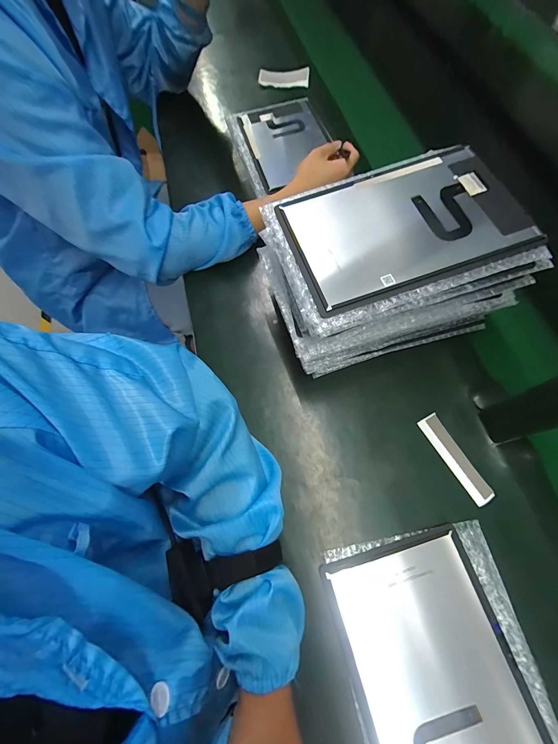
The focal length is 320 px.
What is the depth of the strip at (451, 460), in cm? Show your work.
Endpoints: (424, 417), (488, 503)
Actual span ≈ 13.5 cm
Span in the image = sqrt((488 - 424)^2 + (503 - 417)^2) = 107 px
Depth = focal length * actual span / span in the image = 320 * 13.5 / 107 = 40.4 cm
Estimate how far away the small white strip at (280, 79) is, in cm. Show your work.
Endpoints: (257, 78), (309, 78)
Actual span ≈ 10.6 cm
Span in the image = 309 - 257 = 52 px
Depth = focal length * actual span / span in the image = 320 * 10.6 / 52 = 65.2 cm
